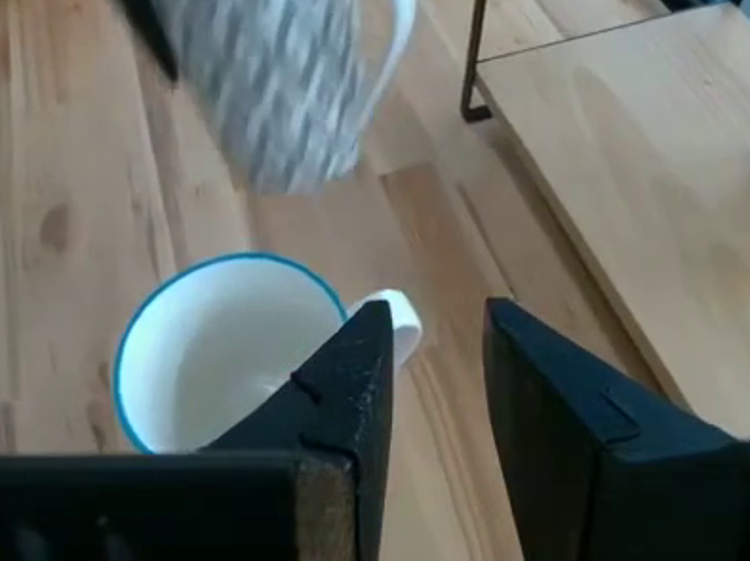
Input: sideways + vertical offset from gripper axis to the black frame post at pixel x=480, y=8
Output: 4.5 cm to the right, then 4.5 cm up
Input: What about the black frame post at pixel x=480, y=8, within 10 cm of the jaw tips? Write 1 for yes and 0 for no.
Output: 0
